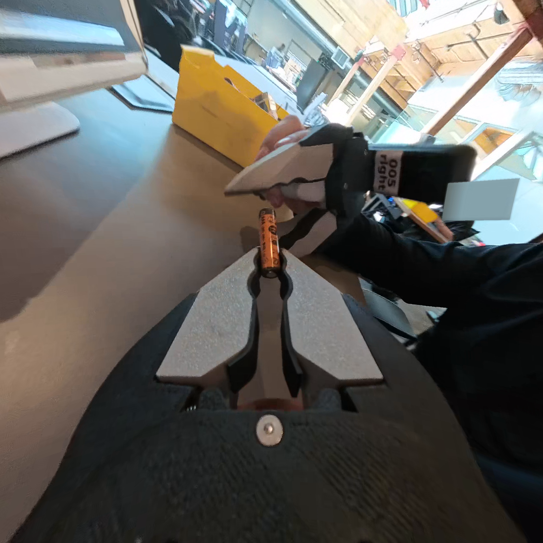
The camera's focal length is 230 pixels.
Along the camera's viewing axis, point (x=66, y=189) is 192 millimeters out.
The distance between the camera and point (x=110, y=66) comes out to 166 millimeters.
The camera is separated from point (x=125, y=400) by 59 millimeters.
